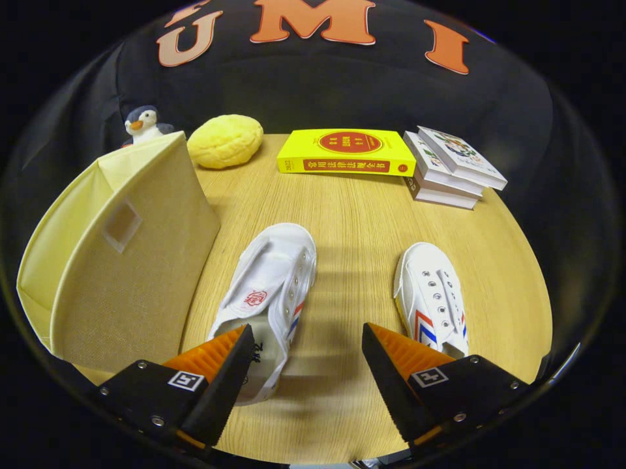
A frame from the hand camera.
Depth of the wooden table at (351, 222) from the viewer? 320 millimetres.
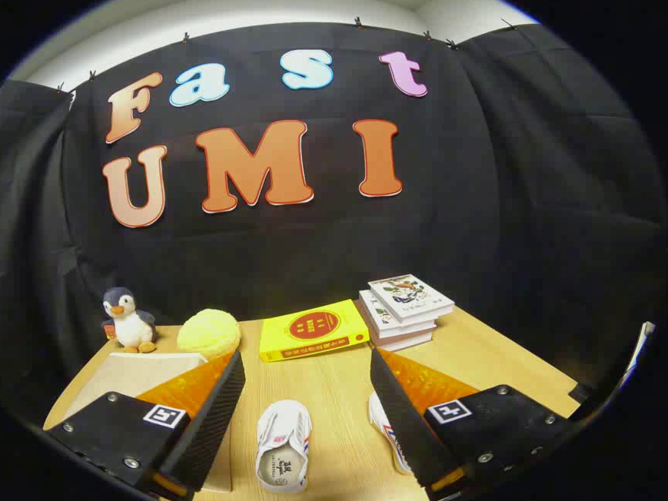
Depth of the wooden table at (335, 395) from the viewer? 415 millimetres.
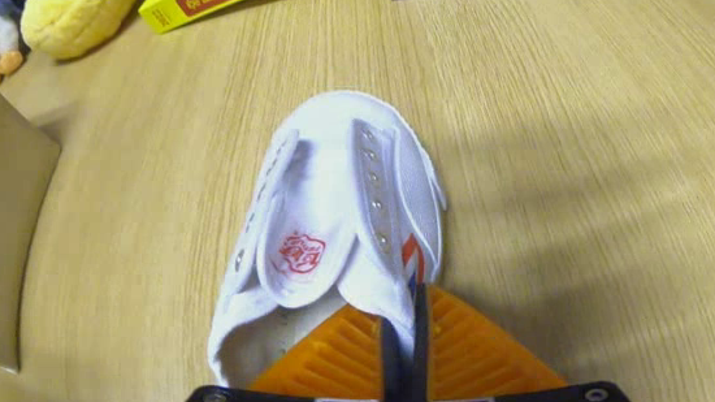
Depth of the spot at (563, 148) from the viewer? 210 millimetres.
